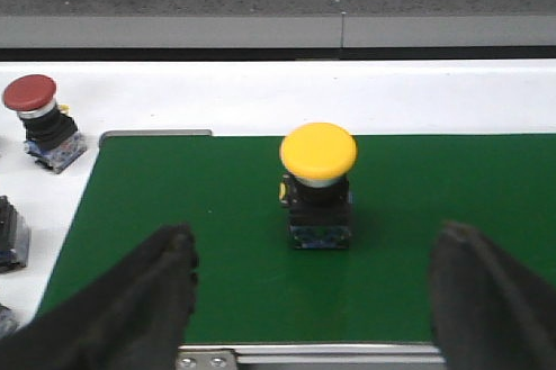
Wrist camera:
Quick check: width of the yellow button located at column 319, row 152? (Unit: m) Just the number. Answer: 0.039
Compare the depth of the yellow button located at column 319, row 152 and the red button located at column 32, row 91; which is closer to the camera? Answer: yellow button
